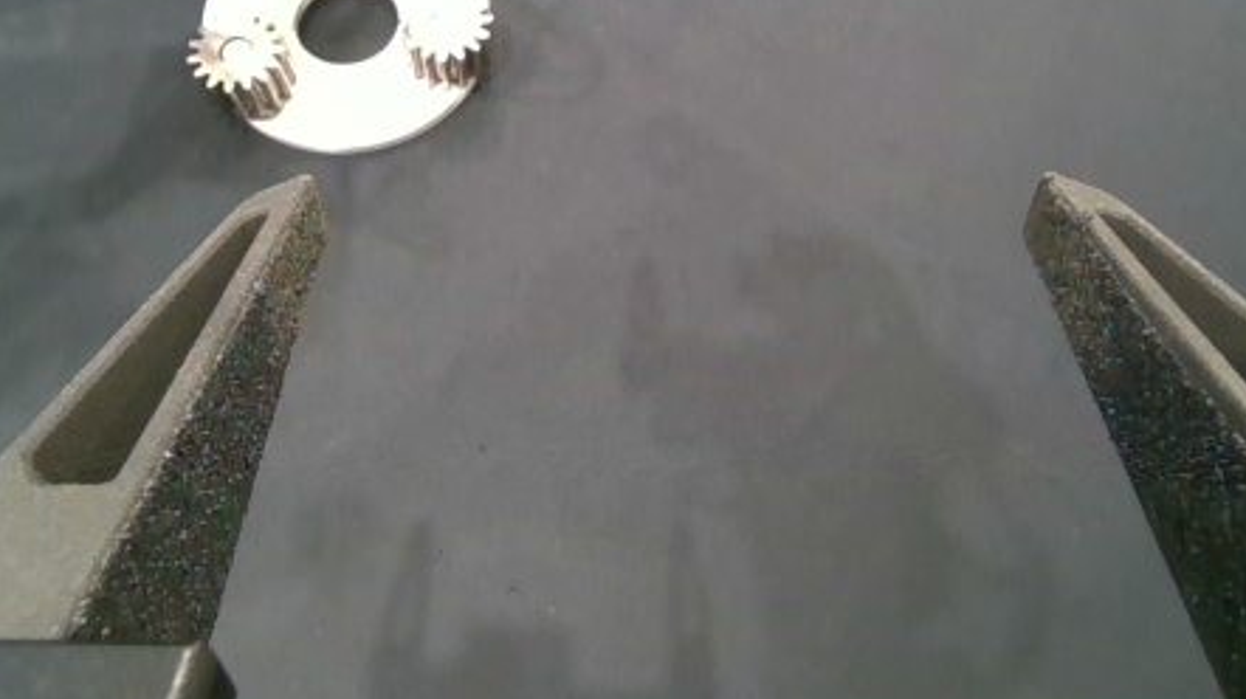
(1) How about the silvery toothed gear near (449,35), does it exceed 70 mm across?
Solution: no
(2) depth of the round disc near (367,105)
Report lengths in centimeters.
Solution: 43.1 cm
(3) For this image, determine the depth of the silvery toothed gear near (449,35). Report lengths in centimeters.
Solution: 42.8 cm
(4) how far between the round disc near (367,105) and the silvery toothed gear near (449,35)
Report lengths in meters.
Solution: 0.051 m
